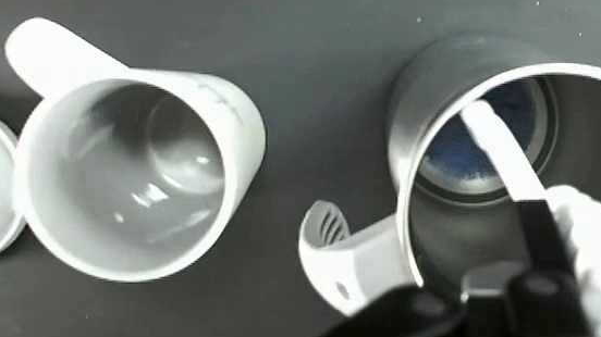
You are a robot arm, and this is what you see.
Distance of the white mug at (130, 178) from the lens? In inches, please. 16.6 in
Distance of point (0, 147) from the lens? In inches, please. 17.9 in
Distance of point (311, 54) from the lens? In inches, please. 17.3 in
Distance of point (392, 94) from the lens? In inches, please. 17.0 in
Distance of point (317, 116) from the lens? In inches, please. 17.5 in
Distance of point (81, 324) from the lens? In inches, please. 19.0 in
